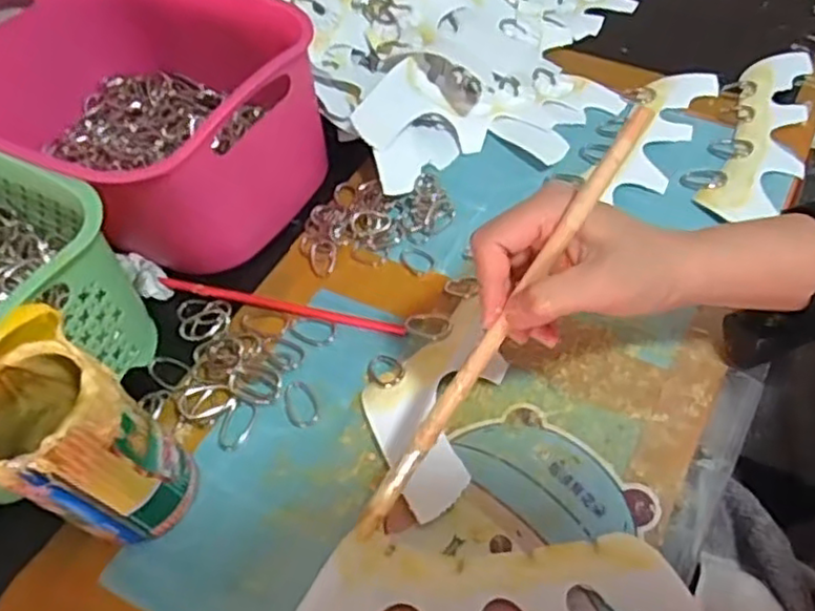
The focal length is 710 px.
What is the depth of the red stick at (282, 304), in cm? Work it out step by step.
Opposite edges: (159, 281), (407, 332)
Real size parallel to the image plane ≈ 17.7 cm
Size in pixels = √((407 - 159)² + (332 - 281)²) = 253 px
Distance = focal length × real size / size in pixels = 710 × 17.7 / 253 = 49.7 cm
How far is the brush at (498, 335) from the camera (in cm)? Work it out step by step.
Opposite edges: (650, 105), (358, 534)
Real size parallel to the image plane ≈ 26.0 cm
Size in pixels = √((650 - 358)² + (534 - 105)²) = 519 px
Distance = focal length × real size / size in pixels = 710 × 26.0 / 519 = 35.6 cm
